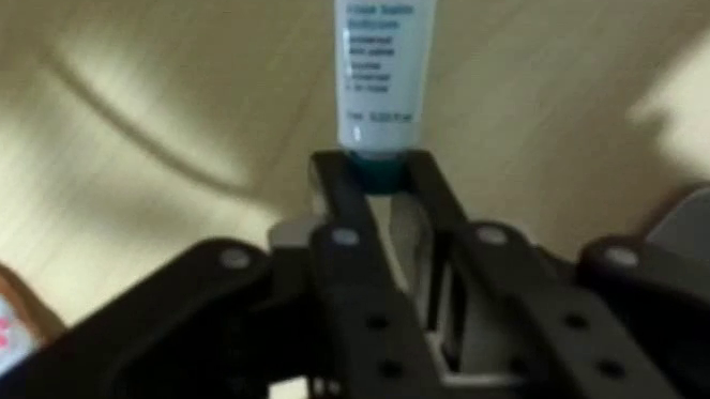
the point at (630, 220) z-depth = 332 mm
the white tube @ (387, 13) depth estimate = 143 mm
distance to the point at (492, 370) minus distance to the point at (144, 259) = -168 mm
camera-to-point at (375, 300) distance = 106 mm
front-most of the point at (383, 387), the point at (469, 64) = the point at (383, 387)
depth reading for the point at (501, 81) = 289 mm
